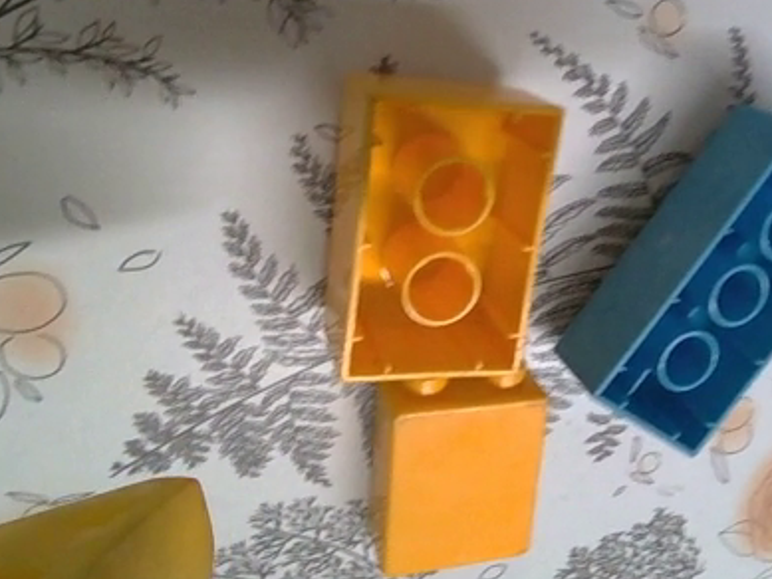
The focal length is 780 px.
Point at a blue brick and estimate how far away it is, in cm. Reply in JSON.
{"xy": [767, 215], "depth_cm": 14.5}
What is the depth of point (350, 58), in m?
0.132
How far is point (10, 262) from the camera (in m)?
0.125
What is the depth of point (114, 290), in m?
0.132
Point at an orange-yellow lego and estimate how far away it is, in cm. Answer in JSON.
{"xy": [445, 163], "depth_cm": 12.1}
